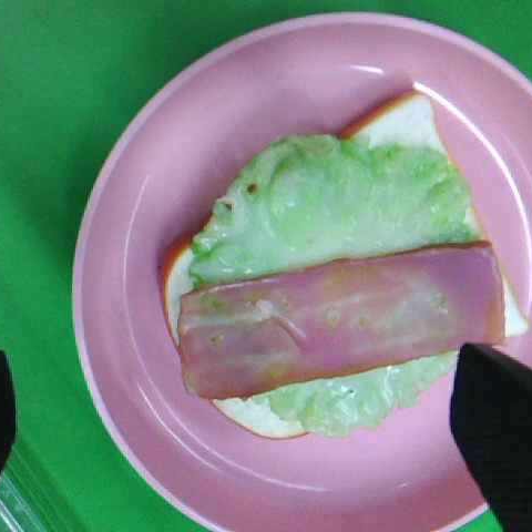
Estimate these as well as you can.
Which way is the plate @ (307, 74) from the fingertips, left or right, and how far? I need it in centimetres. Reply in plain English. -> The left-right offset of the plate with respect to the end effector is 3.1 cm right.
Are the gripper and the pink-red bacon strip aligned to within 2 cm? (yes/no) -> no
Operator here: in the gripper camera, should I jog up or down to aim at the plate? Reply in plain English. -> In the gripper's camera frame, the direction toward the plate is up.
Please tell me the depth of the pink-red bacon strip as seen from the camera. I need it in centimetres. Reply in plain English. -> The camera's distance to the pink-red bacon strip comes out to 20.6 cm.
